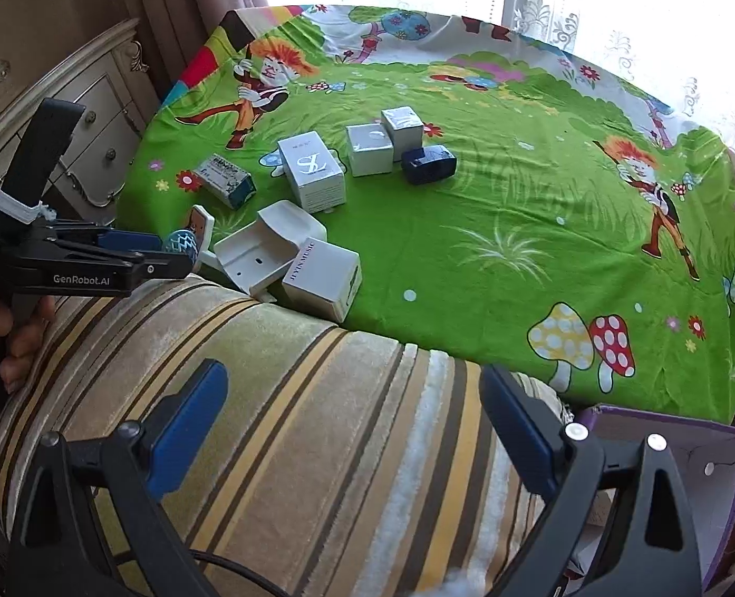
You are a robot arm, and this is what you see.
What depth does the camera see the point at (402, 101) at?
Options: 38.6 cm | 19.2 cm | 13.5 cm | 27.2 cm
38.6 cm
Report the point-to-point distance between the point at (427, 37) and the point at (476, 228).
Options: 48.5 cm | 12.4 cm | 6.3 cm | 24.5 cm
48.5 cm
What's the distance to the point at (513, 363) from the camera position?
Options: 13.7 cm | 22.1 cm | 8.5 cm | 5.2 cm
22.1 cm
